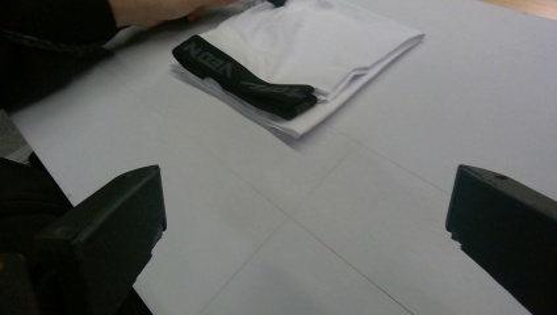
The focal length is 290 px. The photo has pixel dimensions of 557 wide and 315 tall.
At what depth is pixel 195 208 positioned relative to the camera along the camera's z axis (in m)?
0.23

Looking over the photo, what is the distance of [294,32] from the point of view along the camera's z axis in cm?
34.4

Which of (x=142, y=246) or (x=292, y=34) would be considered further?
(x=292, y=34)

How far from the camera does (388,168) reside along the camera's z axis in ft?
0.77

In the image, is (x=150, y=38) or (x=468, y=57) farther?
(x=150, y=38)

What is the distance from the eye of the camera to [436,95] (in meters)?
0.28

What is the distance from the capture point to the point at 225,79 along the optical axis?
28.0cm

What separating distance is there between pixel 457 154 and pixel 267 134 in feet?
0.54

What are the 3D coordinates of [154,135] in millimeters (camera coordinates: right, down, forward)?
(-118, -20, 273)

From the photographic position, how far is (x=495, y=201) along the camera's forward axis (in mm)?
76

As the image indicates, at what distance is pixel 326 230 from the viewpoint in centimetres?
20.8

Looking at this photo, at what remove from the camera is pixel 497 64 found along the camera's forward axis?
11.83 inches

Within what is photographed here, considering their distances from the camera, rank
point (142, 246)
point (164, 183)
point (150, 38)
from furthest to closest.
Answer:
point (150, 38)
point (164, 183)
point (142, 246)

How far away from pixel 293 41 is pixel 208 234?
0.24 m

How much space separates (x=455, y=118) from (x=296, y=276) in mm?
202

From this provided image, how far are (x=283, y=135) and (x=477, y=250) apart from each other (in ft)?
0.64

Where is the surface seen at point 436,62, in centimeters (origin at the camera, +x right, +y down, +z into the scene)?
(17.3, -10.3, 30.9)

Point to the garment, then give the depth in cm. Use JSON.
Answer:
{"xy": [315, 40], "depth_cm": 33.4}
